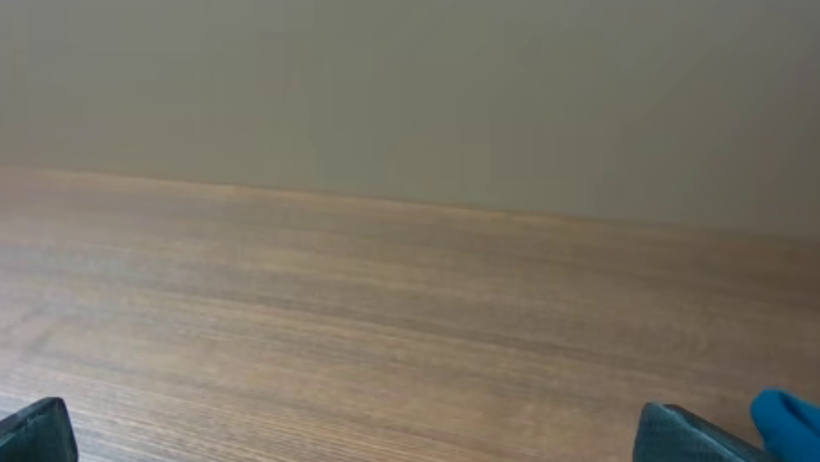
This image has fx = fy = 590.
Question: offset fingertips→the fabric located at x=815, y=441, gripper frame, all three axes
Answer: 9.2 inches right, 6.4 inches down, 6.2 inches forward

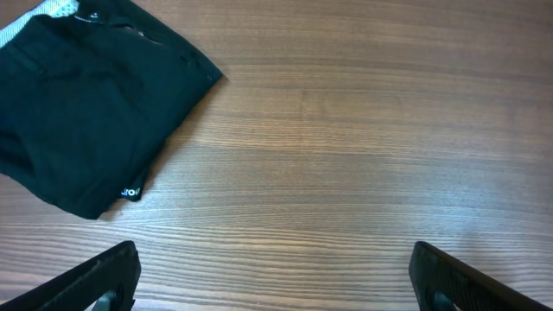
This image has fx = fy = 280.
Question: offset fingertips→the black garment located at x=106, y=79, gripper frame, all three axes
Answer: 8.6 inches left, 0.1 inches up, 11.6 inches forward

